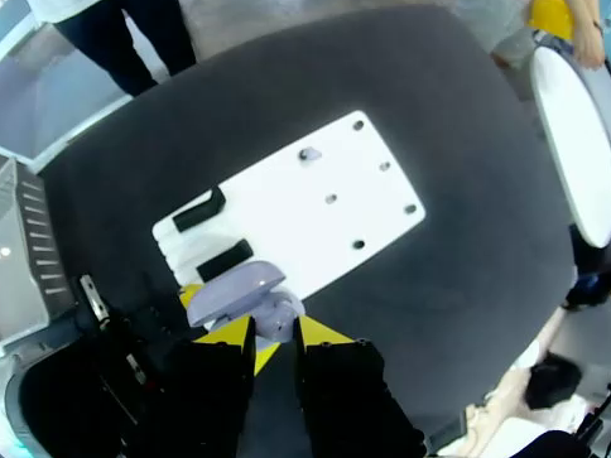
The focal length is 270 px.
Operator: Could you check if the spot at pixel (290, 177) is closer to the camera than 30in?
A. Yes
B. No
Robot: A. Yes
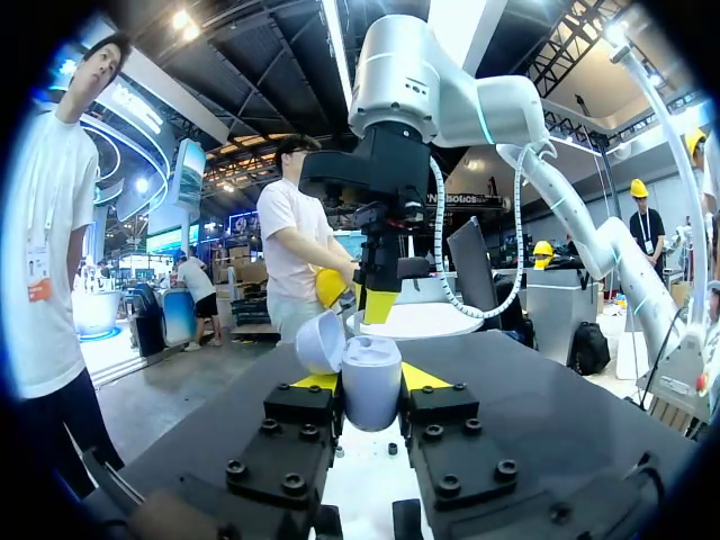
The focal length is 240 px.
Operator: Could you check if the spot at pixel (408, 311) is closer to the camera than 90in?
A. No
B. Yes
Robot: B. Yes
